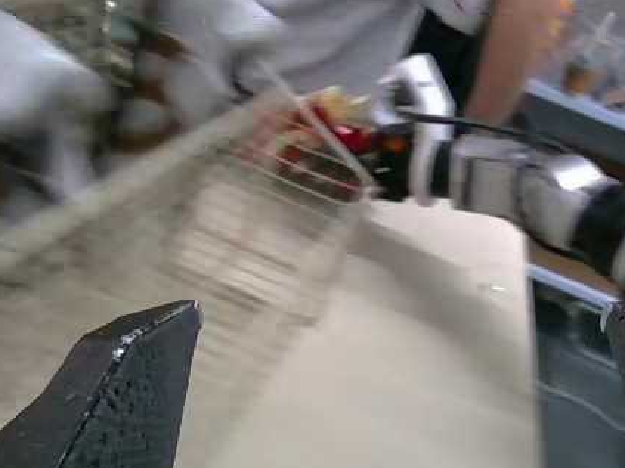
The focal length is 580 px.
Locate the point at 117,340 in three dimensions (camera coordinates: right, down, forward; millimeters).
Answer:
(-25, 14, 77)

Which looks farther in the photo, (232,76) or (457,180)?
(457,180)

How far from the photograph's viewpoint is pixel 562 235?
0.401 metres

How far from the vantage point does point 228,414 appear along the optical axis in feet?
1.014

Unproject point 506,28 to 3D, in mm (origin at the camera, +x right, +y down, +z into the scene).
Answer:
(280, -296, 842)

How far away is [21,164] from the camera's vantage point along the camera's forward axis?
0.180 m

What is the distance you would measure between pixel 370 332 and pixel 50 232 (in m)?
0.253

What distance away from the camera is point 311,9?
93.6 cm

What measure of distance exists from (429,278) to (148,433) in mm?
422

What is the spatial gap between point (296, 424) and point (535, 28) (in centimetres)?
74.2

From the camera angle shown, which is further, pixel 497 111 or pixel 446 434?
pixel 497 111

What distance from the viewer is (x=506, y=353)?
41.7 centimetres

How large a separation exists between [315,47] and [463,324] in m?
0.654

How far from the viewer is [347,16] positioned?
3.072 ft

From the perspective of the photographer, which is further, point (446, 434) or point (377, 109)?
point (377, 109)

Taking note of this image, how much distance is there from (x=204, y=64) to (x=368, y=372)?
206mm

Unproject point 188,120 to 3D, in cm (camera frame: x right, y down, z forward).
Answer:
(-5.8, -5.3, 28.4)

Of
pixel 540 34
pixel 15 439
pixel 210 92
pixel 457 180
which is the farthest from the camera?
pixel 540 34

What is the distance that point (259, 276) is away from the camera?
415 millimetres

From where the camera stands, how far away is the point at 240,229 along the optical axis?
0.449 m

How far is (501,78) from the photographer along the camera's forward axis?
2.834 ft

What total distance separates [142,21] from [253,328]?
0.611 feet

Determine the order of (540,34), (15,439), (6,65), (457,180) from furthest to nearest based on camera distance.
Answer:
(540,34)
(457,180)
(6,65)
(15,439)
